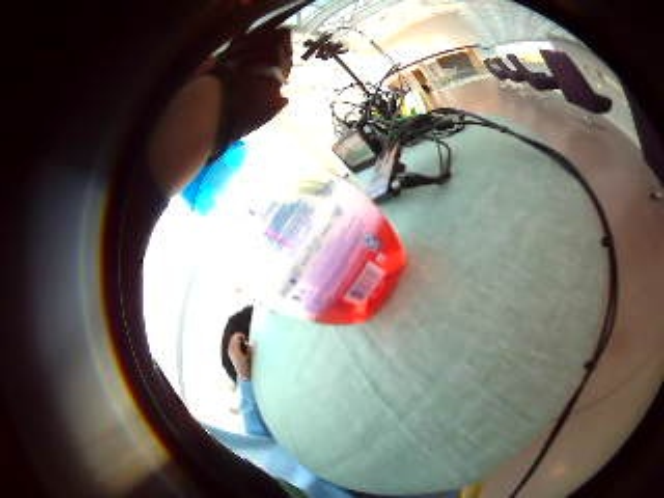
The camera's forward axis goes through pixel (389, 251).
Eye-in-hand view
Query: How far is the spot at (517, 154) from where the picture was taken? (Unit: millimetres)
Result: About 140 millimetres from the camera.
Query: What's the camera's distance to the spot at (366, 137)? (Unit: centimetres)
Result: It's 31.3 centimetres away.
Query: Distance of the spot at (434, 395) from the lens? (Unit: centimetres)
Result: The spot at (434, 395) sits about 8.0 centimetres away.
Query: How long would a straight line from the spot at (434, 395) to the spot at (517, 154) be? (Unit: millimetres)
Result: Straight line: 246 millimetres.
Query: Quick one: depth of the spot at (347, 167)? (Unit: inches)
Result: Estimated at 16.5 inches.
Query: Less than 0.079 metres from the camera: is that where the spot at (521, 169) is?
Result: Nope.
